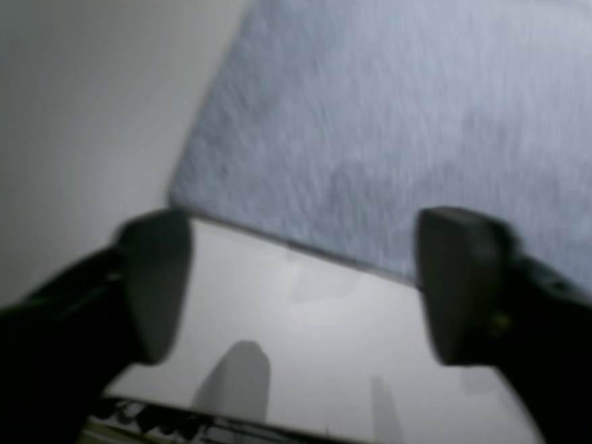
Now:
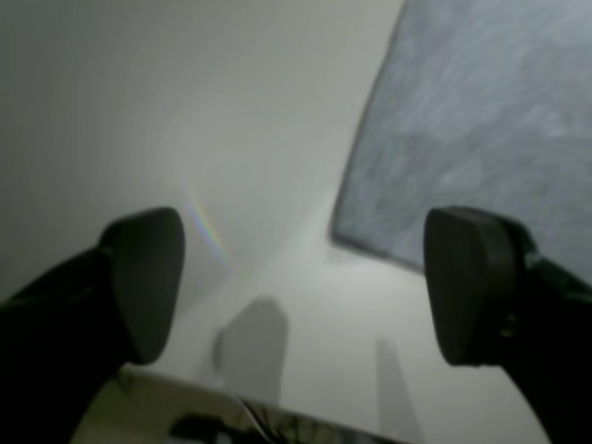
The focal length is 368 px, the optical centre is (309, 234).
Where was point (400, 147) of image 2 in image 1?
[251, 122]
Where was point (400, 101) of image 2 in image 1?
[253, 82]
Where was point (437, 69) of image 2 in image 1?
[291, 56]
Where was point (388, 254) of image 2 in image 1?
[235, 219]
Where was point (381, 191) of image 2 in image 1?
[230, 160]
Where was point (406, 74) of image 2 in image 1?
[261, 60]
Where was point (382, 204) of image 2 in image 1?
[231, 172]
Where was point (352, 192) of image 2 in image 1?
[199, 161]
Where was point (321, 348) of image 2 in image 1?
hidden
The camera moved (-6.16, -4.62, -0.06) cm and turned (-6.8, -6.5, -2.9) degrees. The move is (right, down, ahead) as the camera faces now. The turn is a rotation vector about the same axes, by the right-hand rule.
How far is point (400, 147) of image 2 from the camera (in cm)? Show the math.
Same point in image 1: (251, 122)
Lens distortion: small
With the camera's turn undone = (251, 122) rotated by (6.8, 6.5, 2.9) degrees = (299, 72)
Shift in x = 299 - 400 = -101 px
Pixels from centre = 299 - 309 = -10 px
Depth = (focal length * move right - pixels from centre * move ahead) / shift = (368 * (-6.16) - (-10) * (-0.06)) / (-101) = (-2266.88 - 0.6) / (-101) = -2267.48 / (-101) = 22.5 cm
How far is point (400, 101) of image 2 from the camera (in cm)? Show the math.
Same point in image 1: (253, 82)
Lens distortion: small
With the camera's turn undone = (253, 82) rotated by (6.8, 6.5, 2.9) degrees = (302, 28)
Shift in x = 302 - 400 = -98 px
Pixels from centre = 302 - 309 = -7 px
Depth = (focal length * move right - pixels from centre * move ahead) / shift = (368 * (-6.16) - (-7) * (-0.06)) / (-98) = (-2266.88 - 0.42) / (-98) = -2267.3 / (-98) = 23.1 cm
